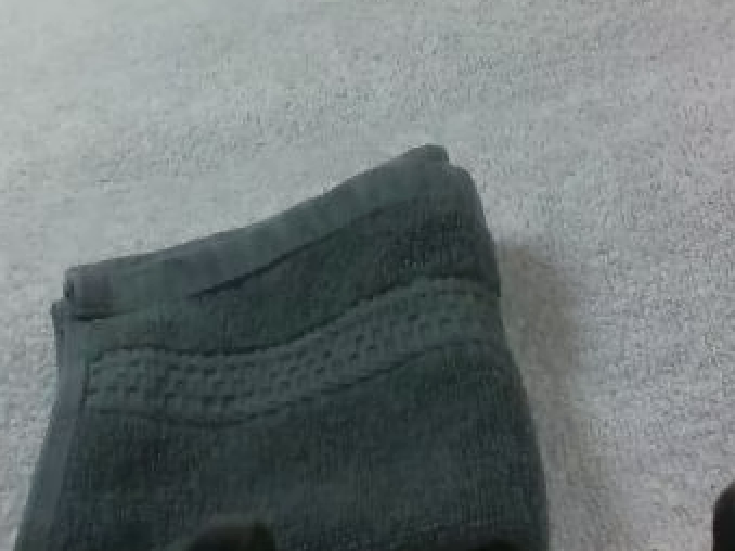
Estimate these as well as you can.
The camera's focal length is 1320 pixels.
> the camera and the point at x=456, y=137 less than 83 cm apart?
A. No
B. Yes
B. Yes
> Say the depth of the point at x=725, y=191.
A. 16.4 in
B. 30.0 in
A. 16.4 in
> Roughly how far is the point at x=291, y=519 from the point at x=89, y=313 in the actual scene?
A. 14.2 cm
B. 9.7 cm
B. 9.7 cm
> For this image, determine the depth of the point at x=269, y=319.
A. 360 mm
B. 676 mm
A. 360 mm
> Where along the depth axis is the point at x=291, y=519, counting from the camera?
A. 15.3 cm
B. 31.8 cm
B. 31.8 cm
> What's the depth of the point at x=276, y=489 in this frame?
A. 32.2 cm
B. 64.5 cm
A. 32.2 cm
